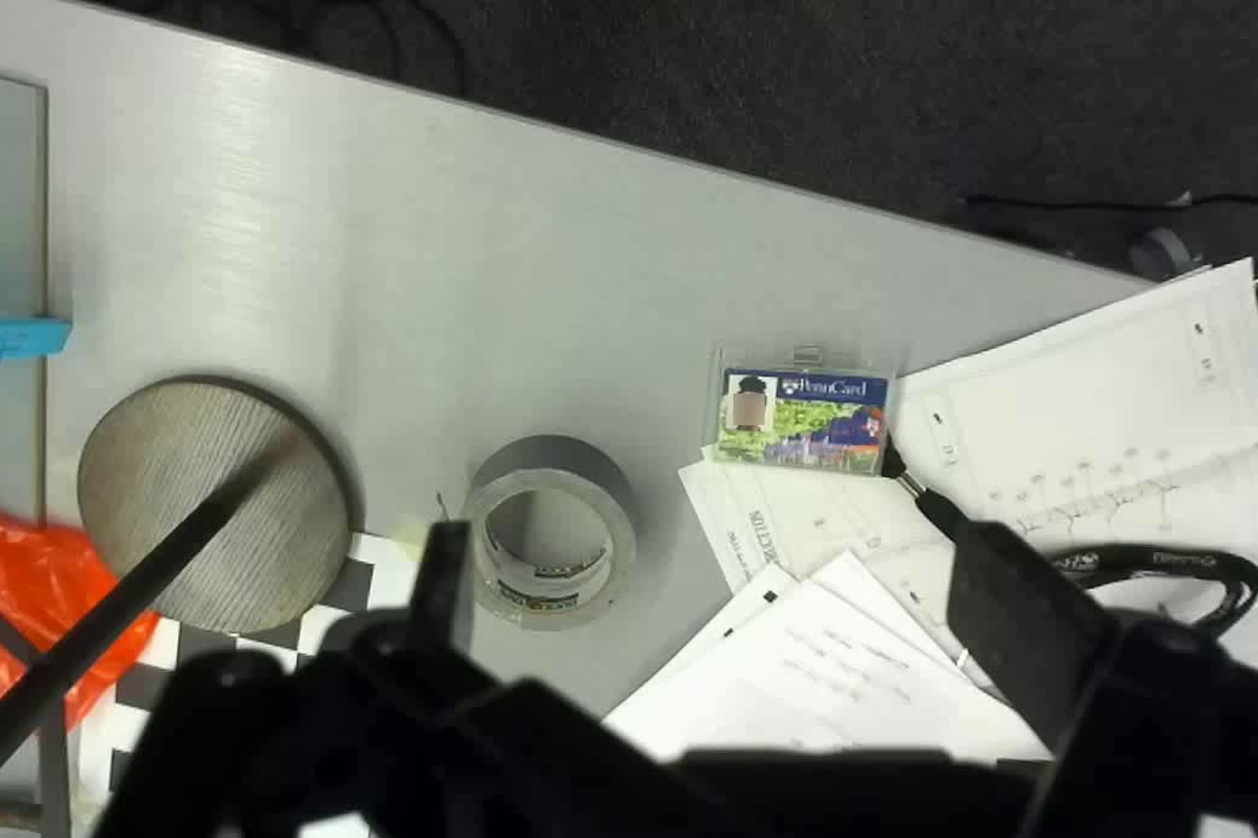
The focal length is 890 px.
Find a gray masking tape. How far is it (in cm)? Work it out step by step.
Pixel: (550, 597)
Endpoints: (537, 437), (567, 627)
Apparent size = √((567 − 537)² + (627 − 437)²) = 192 px
True size ≈ 11.1 cm
Depth = focal length × true size / apparent size = 890 × 11.1 / 192 = 51.5 cm
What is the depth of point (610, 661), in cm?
58.1
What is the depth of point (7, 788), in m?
0.66
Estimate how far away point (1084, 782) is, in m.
0.08
